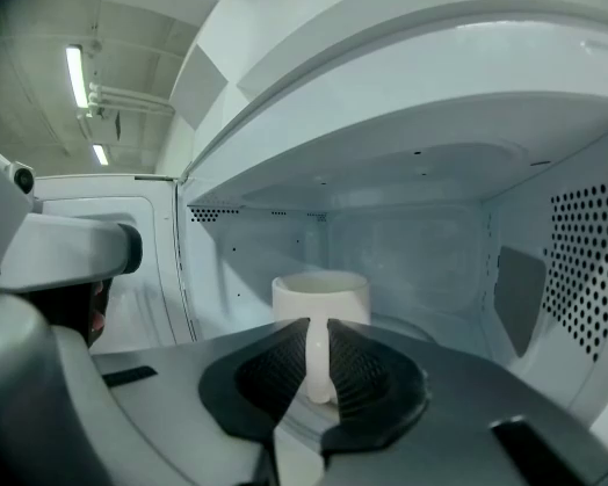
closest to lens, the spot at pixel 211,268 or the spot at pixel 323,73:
the spot at pixel 323,73
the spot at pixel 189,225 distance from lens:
175 millimeters
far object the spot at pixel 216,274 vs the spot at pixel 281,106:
the spot at pixel 216,274
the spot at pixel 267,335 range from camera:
91 millimeters
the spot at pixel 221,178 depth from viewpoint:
102 millimeters
